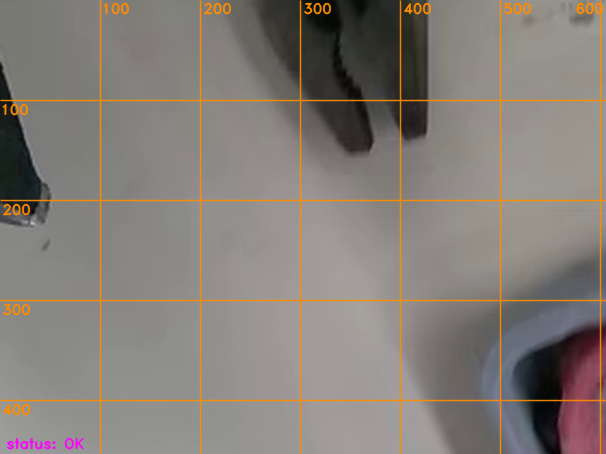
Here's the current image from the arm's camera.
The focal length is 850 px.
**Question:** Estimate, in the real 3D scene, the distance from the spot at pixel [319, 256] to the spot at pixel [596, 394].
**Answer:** 6 centimeters

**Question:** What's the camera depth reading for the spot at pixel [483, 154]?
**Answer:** 16 centimeters

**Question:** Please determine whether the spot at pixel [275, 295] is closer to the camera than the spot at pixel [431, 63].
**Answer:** no

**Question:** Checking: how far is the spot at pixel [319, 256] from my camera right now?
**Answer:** 17 centimeters

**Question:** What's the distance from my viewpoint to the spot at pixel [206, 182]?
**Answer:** 17 centimeters

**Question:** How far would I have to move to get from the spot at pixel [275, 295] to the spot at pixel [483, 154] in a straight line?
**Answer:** 5 centimeters

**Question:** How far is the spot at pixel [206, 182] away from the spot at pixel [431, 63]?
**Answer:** 5 centimeters

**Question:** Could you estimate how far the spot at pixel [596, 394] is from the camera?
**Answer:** 15 centimeters

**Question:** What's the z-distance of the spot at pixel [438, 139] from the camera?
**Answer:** 16 centimeters

